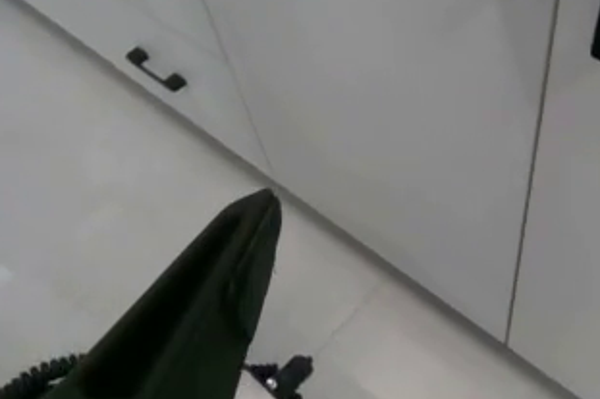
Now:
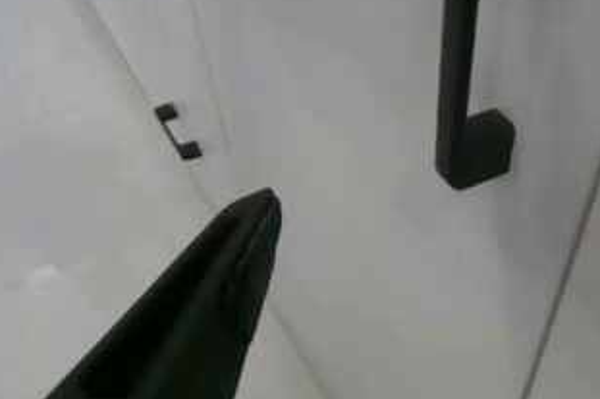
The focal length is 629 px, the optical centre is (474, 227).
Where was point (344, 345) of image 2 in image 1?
[379, 180]
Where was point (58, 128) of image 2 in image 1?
[14, 106]
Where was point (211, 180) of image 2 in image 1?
[201, 108]
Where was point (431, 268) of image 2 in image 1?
[460, 67]
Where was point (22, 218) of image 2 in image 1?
[22, 192]
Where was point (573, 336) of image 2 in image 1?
[565, 60]
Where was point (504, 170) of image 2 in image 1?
out of view
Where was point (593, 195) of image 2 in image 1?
out of view
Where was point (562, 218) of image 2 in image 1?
out of view
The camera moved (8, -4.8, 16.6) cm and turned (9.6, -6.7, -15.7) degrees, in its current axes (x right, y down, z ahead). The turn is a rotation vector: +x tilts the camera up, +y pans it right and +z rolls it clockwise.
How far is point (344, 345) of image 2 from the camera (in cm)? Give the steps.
Match in image 1: (379, 180)
Lens distortion: small
Corrected for the turn = (379, 180) rotated by (-9.6, 6.7, 15.7) degrees = (454, 271)
Disparity in x = 454 − 344 = 110 px
Pixels from centre = 454 − 474 = -20 px
Depth = (focal length × move right − pixels from centre × move ahead) ÷ disparity = (629 × 8 − (-20) × 16.6) ÷ 110 = (5032 − (-332)) ÷ 110 = 5364 ÷ 110 = 48.8 cm
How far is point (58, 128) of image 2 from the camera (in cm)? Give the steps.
Match in image 1: (14, 106)
Lens distortion: small
Corrected for the turn = (14, 106) rotated by (-9.6, 6.7, 15.7) degrees = (160, 118)
Disparity in x = 160 − 58 = 102 px
Pixels from centre = 160 − 474 = -314 px
Depth = (focal length × move right − pixels from centre × move ahead) ÷ disparity = (629 × 8 − (-314) × 16.6) ÷ 102 = (5032 − (-5212.4)) ÷ 102 = 10244.4 ÷ 102 = 100.4 cm
